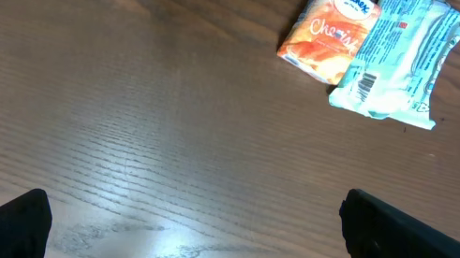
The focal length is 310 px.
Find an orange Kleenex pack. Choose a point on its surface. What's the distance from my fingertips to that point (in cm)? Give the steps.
Where the fingertips would meet: pixel (189, 207), depth ≈ 9.5 cm
Orange Kleenex pack: pixel (333, 25), depth ≈ 24.1 cm
Ahead = object depth - fingertip depth = 24.1 - 9.5 = 14.6 cm
Right of the fingertips ≈ 11.3 cm
Down from the fingertips ≈ -9.3 cm
Total distance = √(ahead² + right² + down²) = √(14.6² + 11.3² + (-9.3)²) = 20.7 cm
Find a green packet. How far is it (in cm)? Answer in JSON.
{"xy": [383, 91], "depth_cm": 24.8}
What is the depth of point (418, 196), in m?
0.297
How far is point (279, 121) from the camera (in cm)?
27.8
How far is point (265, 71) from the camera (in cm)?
27.2
